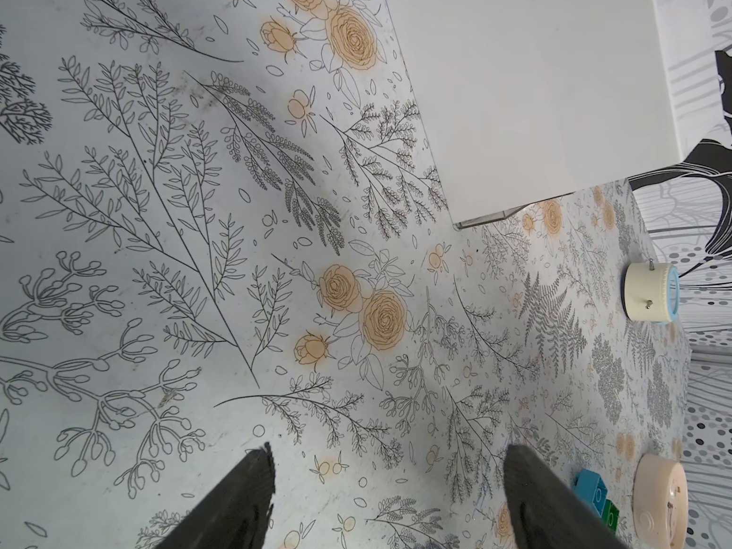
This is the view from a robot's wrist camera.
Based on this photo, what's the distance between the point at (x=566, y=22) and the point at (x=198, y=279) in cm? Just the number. 22.3
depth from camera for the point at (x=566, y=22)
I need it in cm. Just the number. 16.1
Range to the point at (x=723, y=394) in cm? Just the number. 67.1
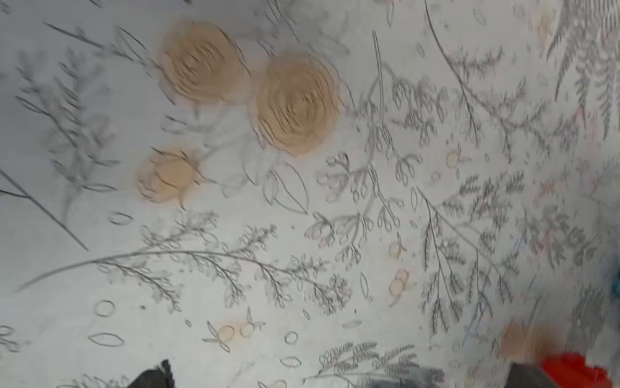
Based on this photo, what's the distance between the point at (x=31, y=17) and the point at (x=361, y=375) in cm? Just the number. 19.9
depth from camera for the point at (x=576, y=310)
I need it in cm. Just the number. 31.4
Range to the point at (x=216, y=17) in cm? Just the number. 14.5
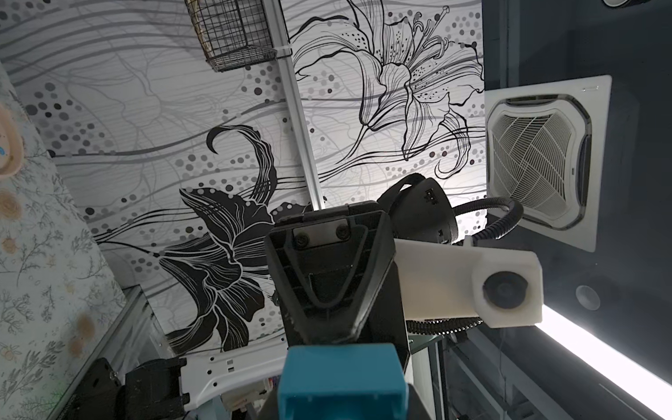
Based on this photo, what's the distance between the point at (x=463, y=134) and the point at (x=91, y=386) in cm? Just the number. 101.1
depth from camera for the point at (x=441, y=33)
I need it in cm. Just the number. 81.0
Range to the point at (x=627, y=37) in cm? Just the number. 146.5
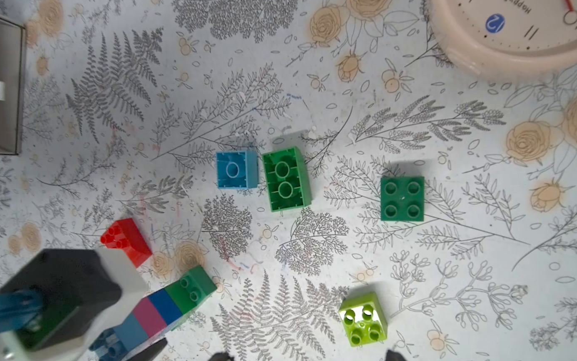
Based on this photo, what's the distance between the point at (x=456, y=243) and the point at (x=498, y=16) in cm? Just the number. 14.6
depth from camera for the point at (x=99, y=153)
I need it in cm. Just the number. 34.7
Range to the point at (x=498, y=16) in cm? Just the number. 17.6
